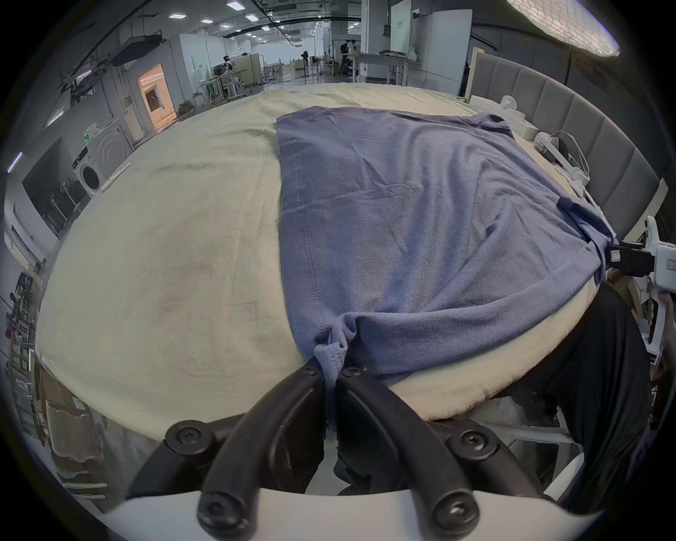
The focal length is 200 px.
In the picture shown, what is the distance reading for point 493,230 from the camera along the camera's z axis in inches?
5.85

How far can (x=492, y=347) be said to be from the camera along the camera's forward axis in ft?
0.373

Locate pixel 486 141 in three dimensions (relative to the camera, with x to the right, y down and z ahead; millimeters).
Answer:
(316, -276, 286)

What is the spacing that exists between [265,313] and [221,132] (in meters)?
0.423

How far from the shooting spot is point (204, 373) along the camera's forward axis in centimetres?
9.3

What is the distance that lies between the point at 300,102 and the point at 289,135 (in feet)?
0.921

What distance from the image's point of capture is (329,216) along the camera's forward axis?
0.154m

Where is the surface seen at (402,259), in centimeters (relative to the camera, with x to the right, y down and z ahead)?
(4.8, -0.9, 14.3)

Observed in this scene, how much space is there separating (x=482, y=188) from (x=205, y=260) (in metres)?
0.289

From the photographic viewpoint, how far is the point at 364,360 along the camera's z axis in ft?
0.356

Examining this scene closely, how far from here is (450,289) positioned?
13.1 centimetres

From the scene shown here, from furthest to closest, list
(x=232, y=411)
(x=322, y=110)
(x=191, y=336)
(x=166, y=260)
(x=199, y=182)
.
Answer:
(x=322, y=110)
(x=199, y=182)
(x=166, y=260)
(x=191, y=336)
(x=232, y=411)

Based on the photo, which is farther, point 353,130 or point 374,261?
point 353,130

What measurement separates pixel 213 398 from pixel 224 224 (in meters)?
0.138

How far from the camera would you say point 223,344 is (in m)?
0.103

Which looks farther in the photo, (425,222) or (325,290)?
(425,222)

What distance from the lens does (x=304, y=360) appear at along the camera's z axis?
0.334ft

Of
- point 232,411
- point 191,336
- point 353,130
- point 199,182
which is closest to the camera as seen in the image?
point 232,411

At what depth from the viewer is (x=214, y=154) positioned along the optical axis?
0.795ft

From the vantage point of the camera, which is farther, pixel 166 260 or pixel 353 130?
pixel 353 130

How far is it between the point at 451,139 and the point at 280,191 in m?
0.310

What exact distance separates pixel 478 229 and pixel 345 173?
0.138 meters

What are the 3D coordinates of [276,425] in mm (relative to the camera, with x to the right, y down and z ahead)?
(-21, 52, 52)
